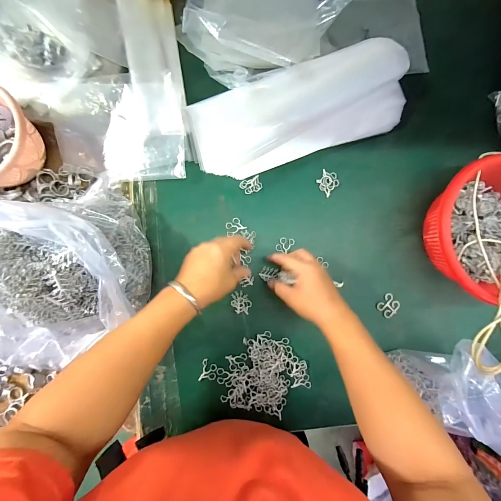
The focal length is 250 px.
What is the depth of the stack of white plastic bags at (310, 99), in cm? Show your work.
Endpoints: (192, 140), (408, 69)
Real size: about 36.9 cm
Apparent size = sqrt((408 - 192)^2 + (140 - 69)^2) = 227 px
Distance from the camera = focal length * real size / apparent size = 250 * 36.9 / 227 = 40.6 cm
